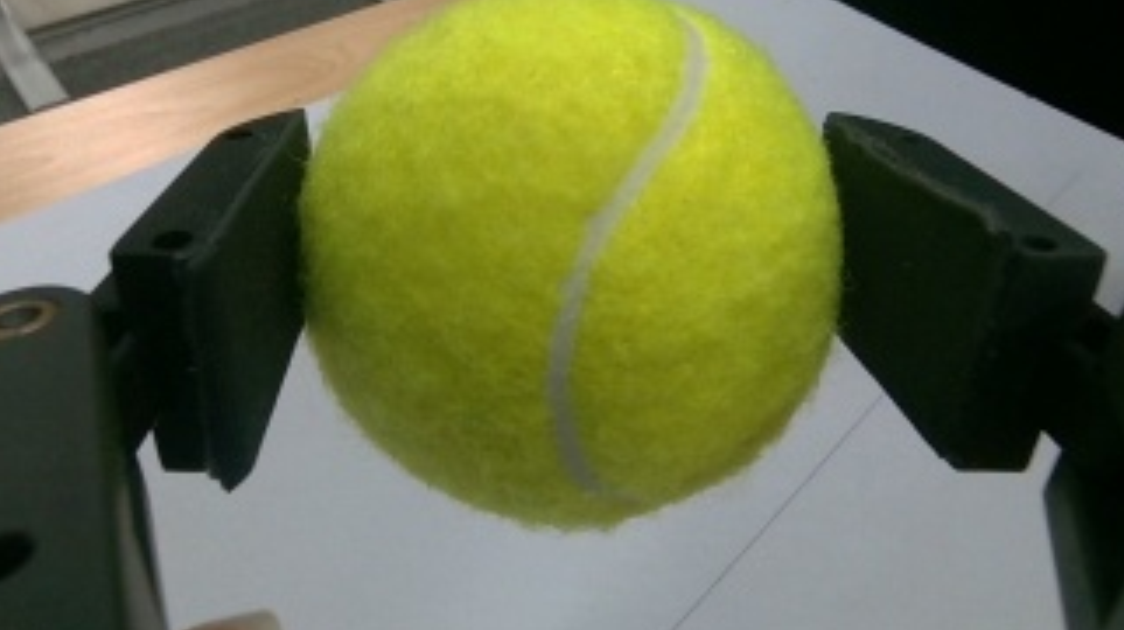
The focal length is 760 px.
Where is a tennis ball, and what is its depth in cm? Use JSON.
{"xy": [569, 211], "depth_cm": 7.9}
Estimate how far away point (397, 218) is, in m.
0.084
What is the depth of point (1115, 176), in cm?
44.7
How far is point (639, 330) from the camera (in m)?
0.079
